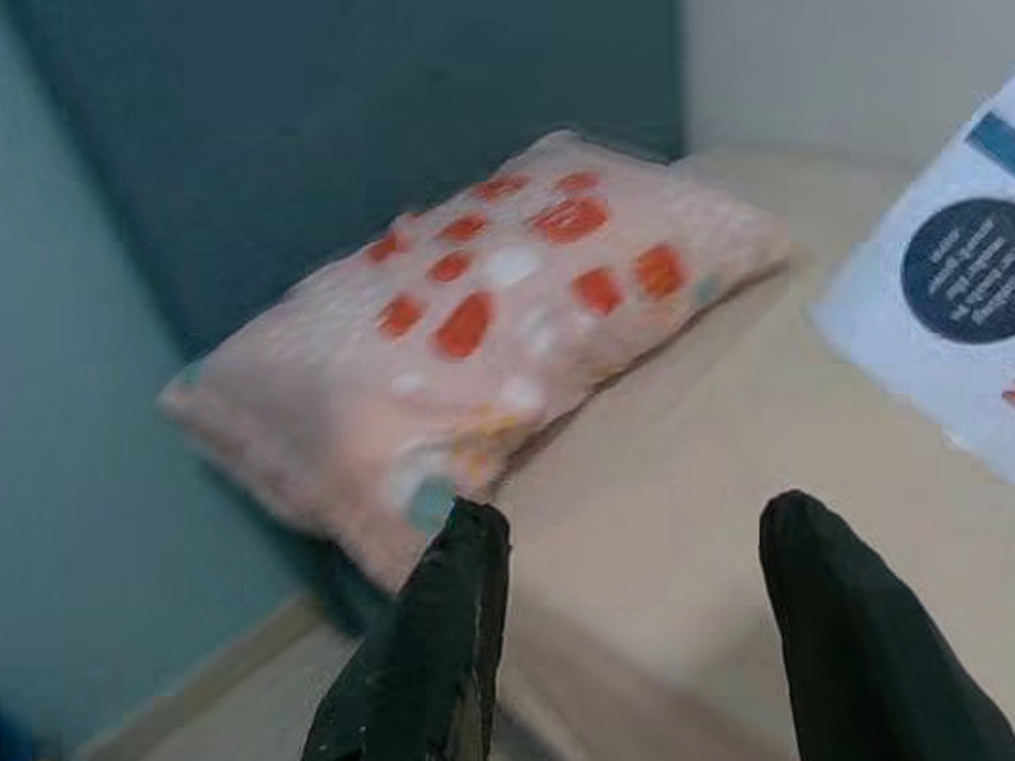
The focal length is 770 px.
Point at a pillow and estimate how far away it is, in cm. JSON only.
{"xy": [381, 396], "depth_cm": 63.5}
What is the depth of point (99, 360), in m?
0.817
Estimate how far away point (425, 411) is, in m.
0.630
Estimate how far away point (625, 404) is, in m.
0.760
